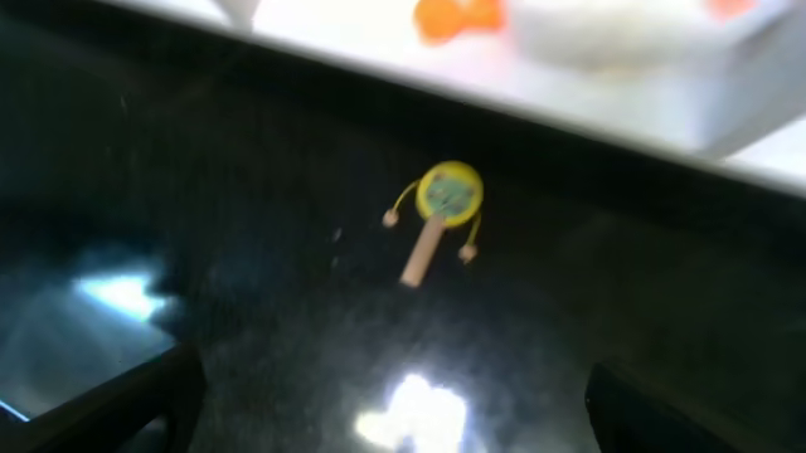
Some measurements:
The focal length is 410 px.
Compared with the jaws, the rattle at 448,188 is off to the right.
